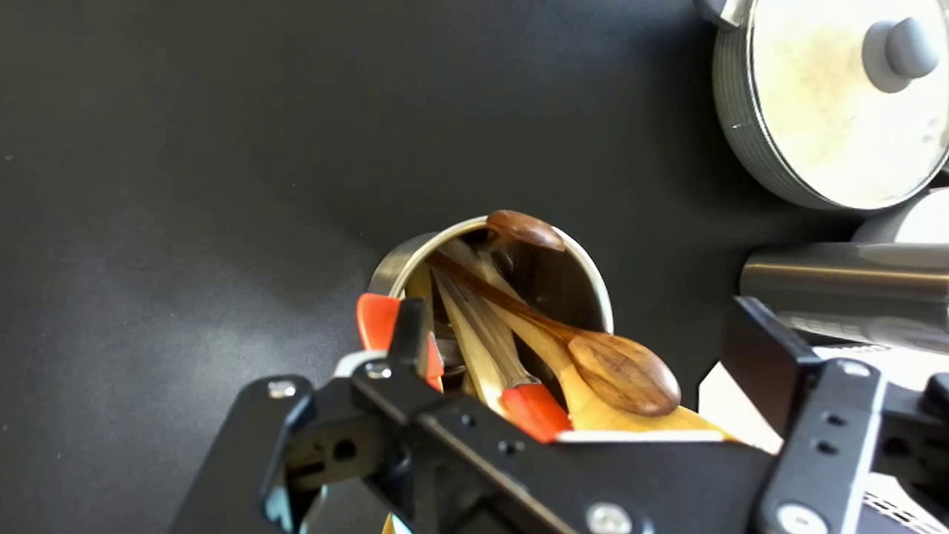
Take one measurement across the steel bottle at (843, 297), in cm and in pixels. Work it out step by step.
Actual size ≈ 8.4 cm
Opposite edges: (843, 338), (845, 242)
Size in pixels = √((845 − 843)² + (338 − 242)²) = 96 px
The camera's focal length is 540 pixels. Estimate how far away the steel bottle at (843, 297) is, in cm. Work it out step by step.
Distance = focal length × actual size / size in pixels = 540 × 8.4 / 96 = 47.2 cm
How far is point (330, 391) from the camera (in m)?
0.117
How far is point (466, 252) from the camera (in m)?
0.392
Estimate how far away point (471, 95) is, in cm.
47.4
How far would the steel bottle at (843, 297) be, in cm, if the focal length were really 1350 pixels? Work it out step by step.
Distance = focal length × actual size / size in pixels = 1350 × 8.4 / 96 = 118.1 cm
